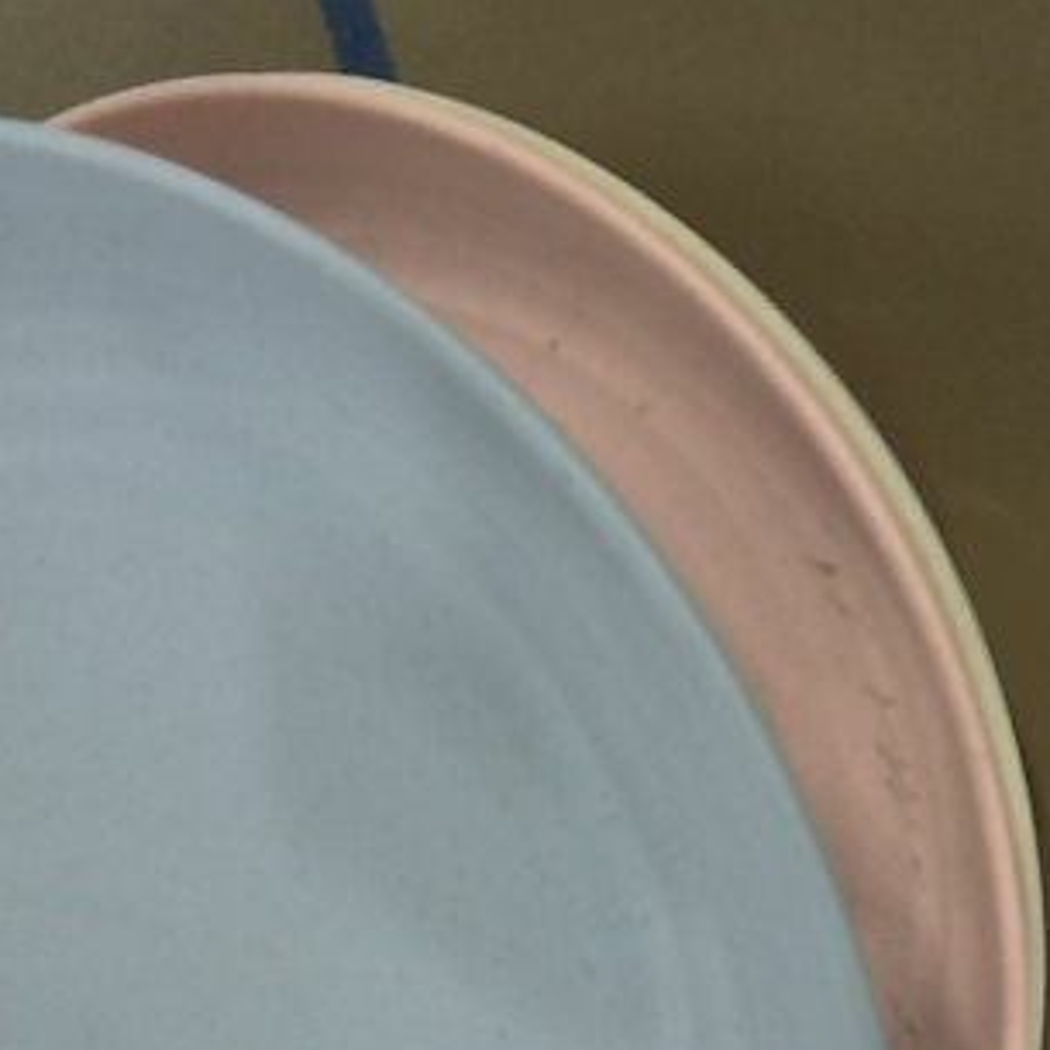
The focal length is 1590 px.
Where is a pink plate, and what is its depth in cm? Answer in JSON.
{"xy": [693, 438], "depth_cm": 20.9}
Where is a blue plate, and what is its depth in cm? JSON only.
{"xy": [177, 748], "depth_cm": 19.8}
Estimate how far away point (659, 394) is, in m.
0.21
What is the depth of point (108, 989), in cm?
20.5
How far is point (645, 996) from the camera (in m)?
0.19
